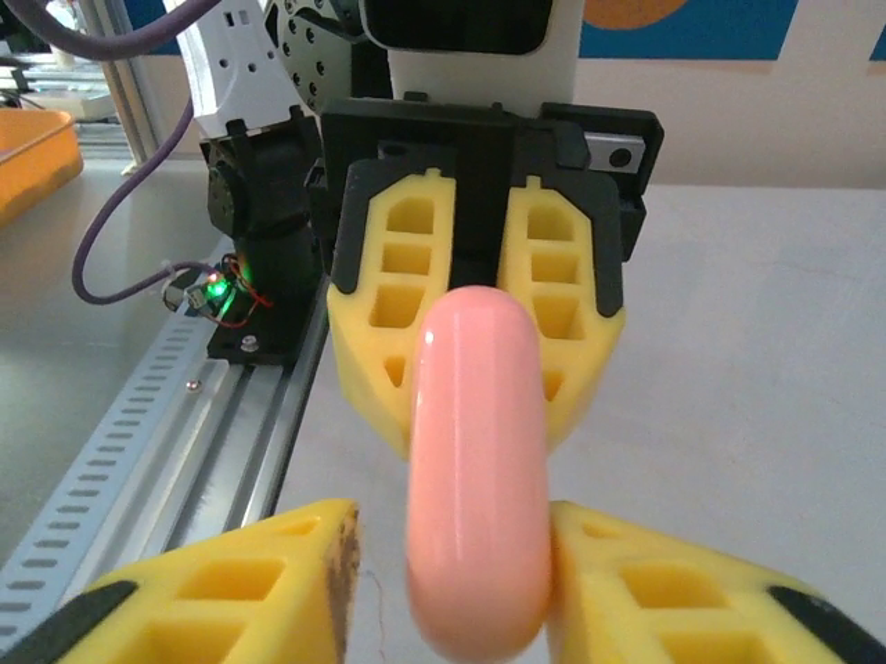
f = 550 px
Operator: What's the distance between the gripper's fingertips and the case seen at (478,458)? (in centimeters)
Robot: That's about 2.4 cm.
